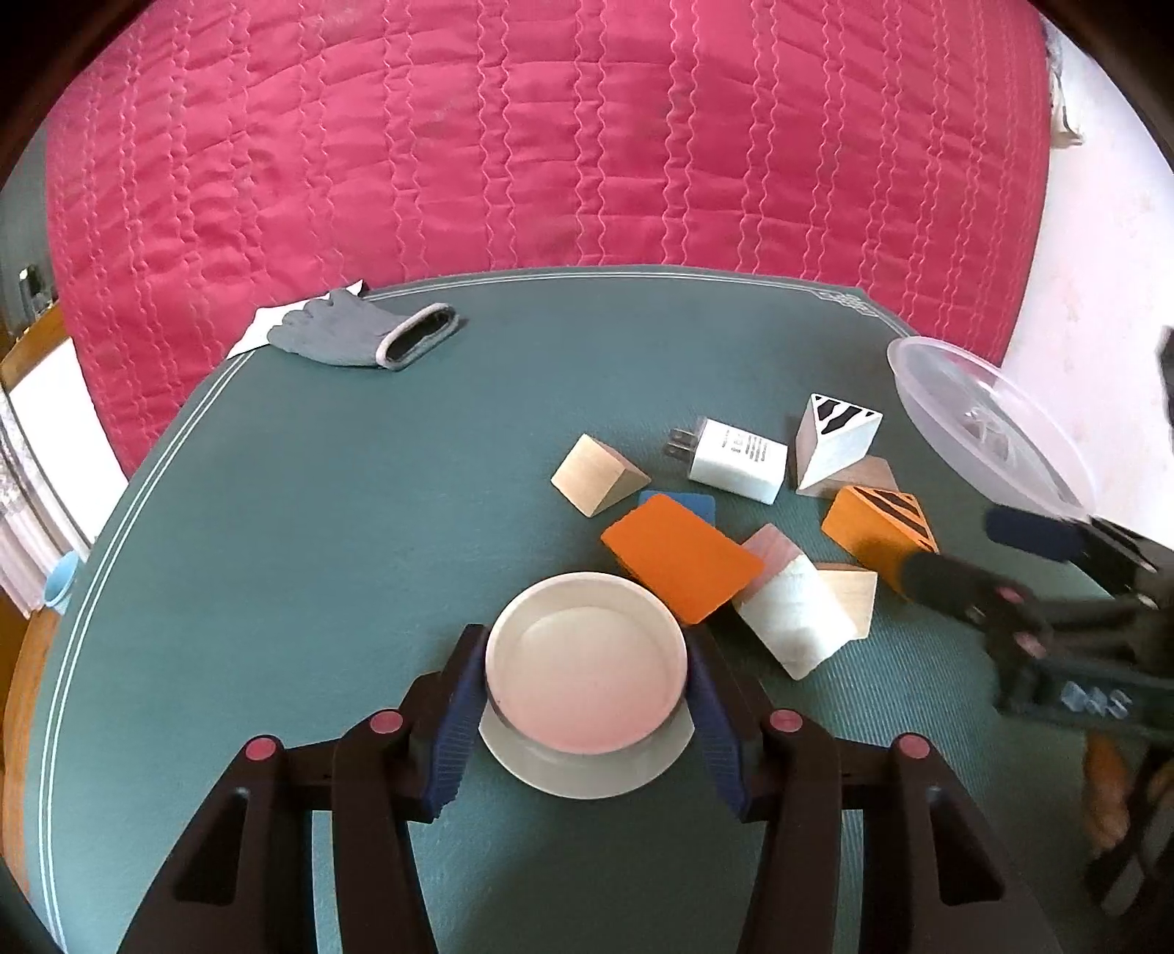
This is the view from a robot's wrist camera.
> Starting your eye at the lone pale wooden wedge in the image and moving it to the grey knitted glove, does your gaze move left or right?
left
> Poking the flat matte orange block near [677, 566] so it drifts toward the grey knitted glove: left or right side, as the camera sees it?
right
